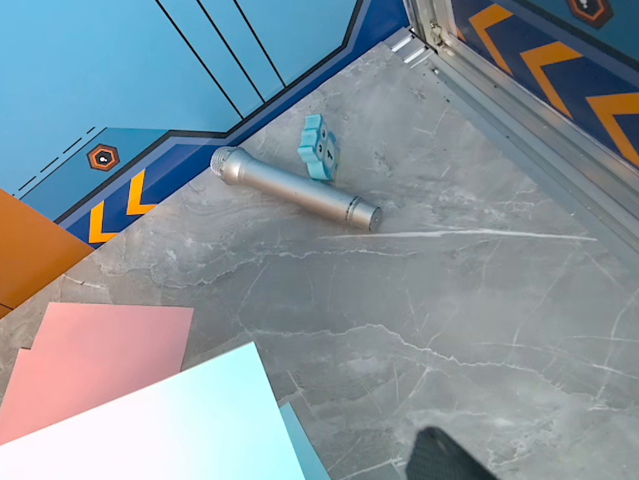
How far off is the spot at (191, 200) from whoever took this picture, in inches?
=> 24.1 in
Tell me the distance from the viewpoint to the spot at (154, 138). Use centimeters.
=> 57.5 cm
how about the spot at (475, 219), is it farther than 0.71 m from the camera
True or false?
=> false
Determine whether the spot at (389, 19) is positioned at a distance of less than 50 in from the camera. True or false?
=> true
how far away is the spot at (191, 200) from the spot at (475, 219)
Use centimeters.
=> 35.8 cm
